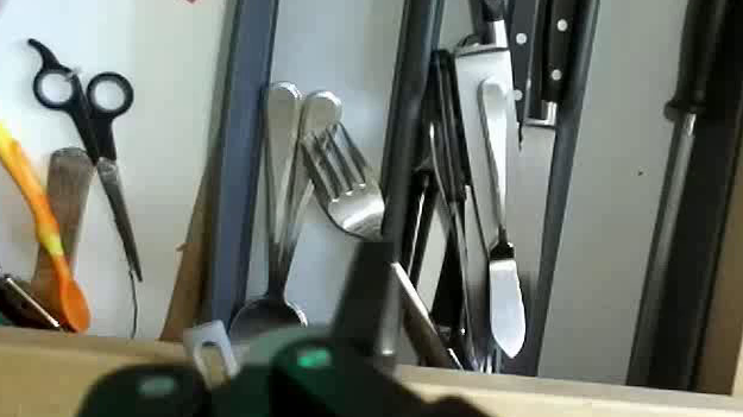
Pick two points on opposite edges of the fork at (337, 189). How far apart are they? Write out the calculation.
Physical span ≈ 4.0 cm
Opposite edges: (318, 199), (370, 173)
Span in the image = sqrt((370 - 318)^2 + (199 - 173)^2) = 58 px
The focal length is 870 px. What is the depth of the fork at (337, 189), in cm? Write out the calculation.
Distance from the camera = focal length * physical span / span in the image = 870 * 4.0 / 58 = 60.0 cm
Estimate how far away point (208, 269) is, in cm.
56.0
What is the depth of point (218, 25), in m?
0.581
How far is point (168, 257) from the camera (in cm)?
60.1
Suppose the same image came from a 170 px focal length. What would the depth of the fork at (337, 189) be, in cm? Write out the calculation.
Distance from the camera = focal length * physical span / span in the image = 170 * 4.0 / 58 = 11.7 cm
